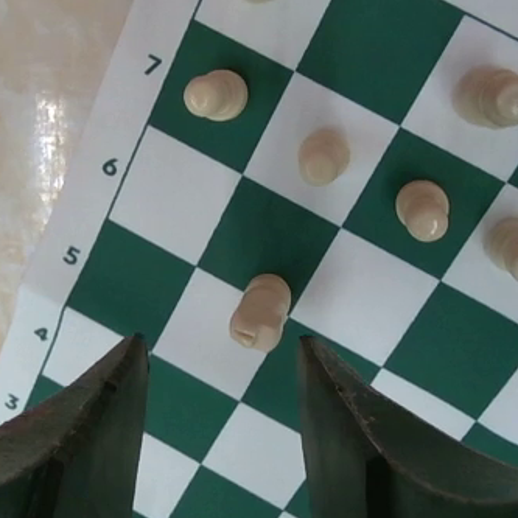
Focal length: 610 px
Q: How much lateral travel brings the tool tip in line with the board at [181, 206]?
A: 0.6 in to the left
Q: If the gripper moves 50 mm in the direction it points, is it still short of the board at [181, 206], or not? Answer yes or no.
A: yes
